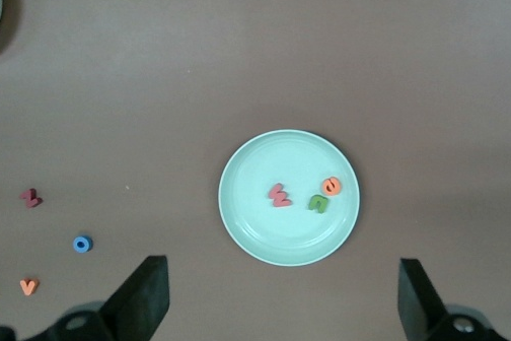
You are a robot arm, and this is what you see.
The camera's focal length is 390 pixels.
Operator: If we only count the gripper's forward direction, how far is the green plate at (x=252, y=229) from the fingertips? Tell me briefly.
Robot: Approx. 398 millimetres.
